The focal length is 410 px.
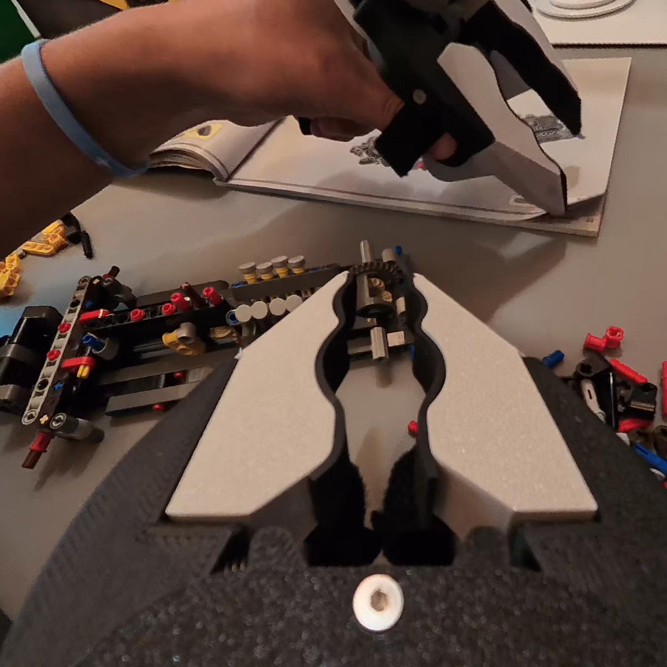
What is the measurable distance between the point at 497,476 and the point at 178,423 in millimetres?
60

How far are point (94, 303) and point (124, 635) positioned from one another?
0.225 metres

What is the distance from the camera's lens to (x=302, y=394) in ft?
0.286

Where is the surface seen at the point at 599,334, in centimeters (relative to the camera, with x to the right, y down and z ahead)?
(12.2, 0.0, 17.2)

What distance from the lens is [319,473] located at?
71 mm

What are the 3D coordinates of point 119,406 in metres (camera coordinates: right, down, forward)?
(-0.102, 0.035, 0.218)

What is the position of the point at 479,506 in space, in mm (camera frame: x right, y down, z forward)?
(24, 28, 64)

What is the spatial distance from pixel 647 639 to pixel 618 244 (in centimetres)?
20.7

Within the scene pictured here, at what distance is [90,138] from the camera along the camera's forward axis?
21.3 cm

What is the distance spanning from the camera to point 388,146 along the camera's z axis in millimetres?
187

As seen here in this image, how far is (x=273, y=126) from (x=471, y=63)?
0.226 metres

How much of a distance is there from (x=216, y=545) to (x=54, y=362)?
200 mm

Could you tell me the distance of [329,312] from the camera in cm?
11.2

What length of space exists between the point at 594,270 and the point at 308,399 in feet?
0.588

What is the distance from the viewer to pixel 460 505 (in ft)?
0.221

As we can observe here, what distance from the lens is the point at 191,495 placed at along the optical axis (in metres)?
0.071

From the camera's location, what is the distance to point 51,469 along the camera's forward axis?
0.218 metres

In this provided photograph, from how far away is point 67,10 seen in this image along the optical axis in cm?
47.0
